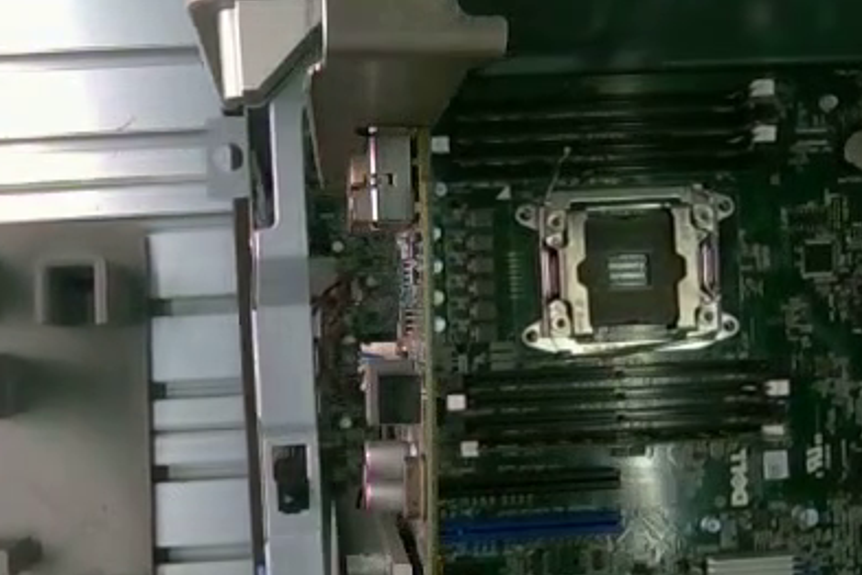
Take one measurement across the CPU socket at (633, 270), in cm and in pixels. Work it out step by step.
Real size ≈ 8.3 cm
Edges: (540, 274), (718, 267)
Size in pixels = √((718 - 540)² + (274 - 267)²) = 178 px
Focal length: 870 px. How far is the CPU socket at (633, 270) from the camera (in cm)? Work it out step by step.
Distance from the camera = focal length × real size / size in pixels = 870 × 8.3 / 178 = 40.6 cm
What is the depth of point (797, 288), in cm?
40.4
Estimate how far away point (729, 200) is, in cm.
40.0
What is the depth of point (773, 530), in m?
0.407
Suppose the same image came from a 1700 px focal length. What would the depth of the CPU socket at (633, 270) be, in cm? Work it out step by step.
Distance from the camera = focal length × real size / size in pixels = 1700 × 8.3 / 178 = 79.3 cm
